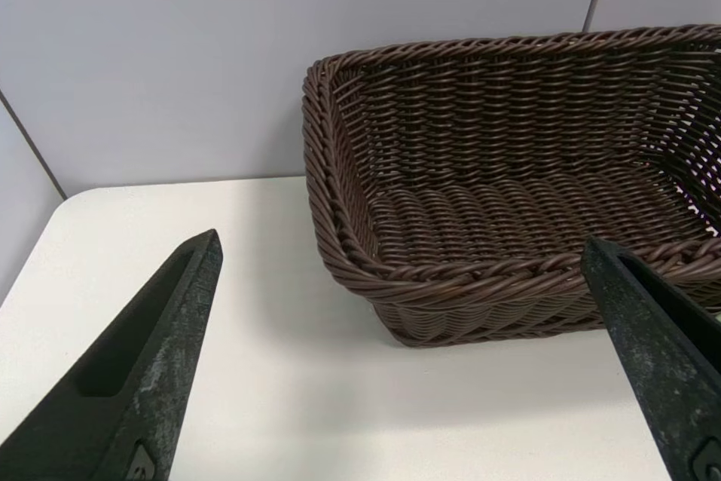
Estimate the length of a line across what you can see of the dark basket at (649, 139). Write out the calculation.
Real size ≈ 19.2 cm
Edges: (568, 34), (589, 328)
Apparent size = sqrt((589 - 568)^2 + (328 - 34)^2) = 295 px
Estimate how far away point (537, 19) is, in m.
0.317
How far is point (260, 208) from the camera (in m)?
0.381
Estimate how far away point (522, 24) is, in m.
0.319
